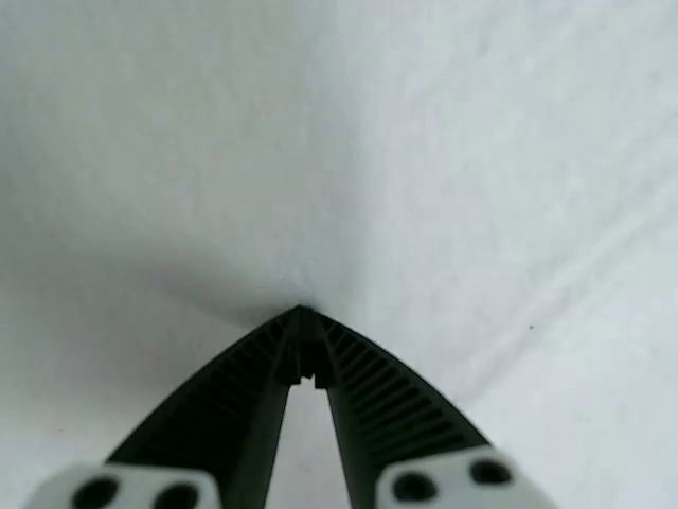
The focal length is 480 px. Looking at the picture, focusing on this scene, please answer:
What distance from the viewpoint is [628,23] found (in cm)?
11.8

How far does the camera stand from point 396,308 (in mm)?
148

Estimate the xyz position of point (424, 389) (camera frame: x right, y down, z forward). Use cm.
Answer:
(2.0, 2.9, 9.8)

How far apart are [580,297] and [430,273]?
0.05 meters

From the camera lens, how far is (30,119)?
118mm

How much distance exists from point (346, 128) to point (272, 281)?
0.05 m

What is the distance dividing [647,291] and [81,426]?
0.618 ft

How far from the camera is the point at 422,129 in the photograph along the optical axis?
125 mm

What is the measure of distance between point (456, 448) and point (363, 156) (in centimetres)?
7.4

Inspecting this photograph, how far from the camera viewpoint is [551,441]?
0.18 metres

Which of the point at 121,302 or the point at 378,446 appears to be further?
the point at 121,302

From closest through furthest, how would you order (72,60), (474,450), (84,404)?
1. (474,450)
2. (72,60)
3. (84,404)

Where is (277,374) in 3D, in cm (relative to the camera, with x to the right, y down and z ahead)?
(-1.1, 2.8, 10.7)

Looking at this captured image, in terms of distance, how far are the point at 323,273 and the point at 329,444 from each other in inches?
2.54

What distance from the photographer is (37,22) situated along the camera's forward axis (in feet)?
0.36

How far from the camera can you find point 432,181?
5.15 inches

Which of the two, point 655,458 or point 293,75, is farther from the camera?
point 655,458

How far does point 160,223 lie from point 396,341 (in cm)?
7.9

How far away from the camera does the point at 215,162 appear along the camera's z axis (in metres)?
0.12

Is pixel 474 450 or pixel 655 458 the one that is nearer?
pixel 474 450

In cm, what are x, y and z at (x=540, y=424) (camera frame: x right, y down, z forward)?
(7.6, 6.3, 17.4)

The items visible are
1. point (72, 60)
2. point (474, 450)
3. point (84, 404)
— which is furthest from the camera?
point (84, 404)

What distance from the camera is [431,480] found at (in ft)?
0.24
